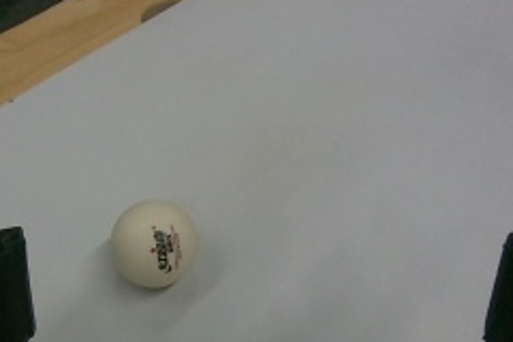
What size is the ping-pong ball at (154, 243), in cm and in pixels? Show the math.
Actual size ~ 3.8 cm
Edge pixels: (154, 201), (154, 287)
Size in the image = 287 - 201 = 86 px
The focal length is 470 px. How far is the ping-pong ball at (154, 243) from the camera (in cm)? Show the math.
Depth = focal length * actual size / size in the image = 470 * 3.8 / 86 = 20.8 cm
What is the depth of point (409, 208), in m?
0.250
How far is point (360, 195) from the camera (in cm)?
25.5
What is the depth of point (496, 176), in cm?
26.1
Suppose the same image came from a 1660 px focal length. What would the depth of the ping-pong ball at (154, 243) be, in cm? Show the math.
Depth = focal length * actual size / size in the image = 1660 * 3.8 / 86 = 73.3 cm
